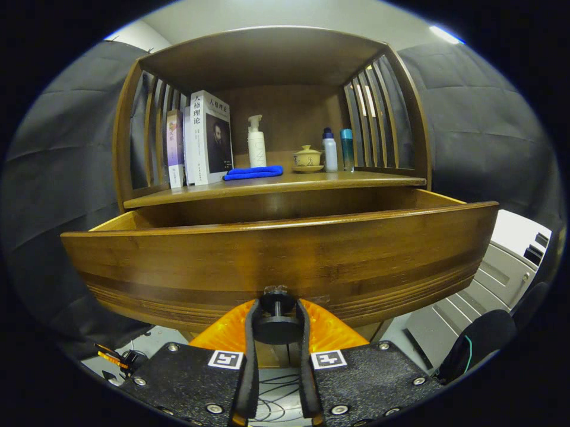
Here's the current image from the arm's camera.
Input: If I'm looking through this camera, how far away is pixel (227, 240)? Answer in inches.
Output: Approximately 5.1 in.
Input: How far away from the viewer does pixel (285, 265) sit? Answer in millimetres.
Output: Approximately 135 mm.
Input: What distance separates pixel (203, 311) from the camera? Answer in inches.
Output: Approximately 5.6 in.
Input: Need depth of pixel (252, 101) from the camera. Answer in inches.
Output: Approximately 20.7 in.
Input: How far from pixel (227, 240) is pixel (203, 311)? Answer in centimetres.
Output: Approximately 8.9 cm.
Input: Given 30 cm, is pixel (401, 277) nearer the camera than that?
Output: Yes.
